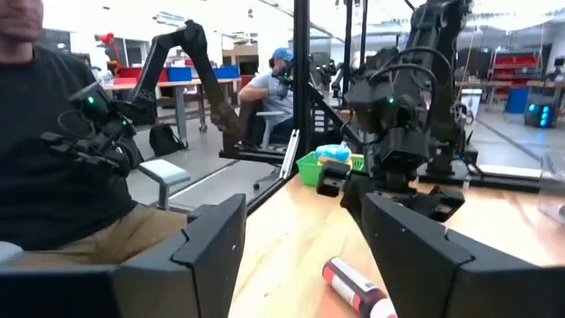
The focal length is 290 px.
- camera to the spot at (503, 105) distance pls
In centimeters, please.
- 485.0 centimeters
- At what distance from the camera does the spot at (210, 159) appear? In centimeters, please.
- 359.1 centimeters
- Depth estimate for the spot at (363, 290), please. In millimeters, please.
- 311 millimeters
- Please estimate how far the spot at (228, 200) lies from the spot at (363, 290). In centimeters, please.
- 27.1 centimeters
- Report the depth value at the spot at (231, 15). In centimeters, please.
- 478.2 centimeters
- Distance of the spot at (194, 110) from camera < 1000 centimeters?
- yes
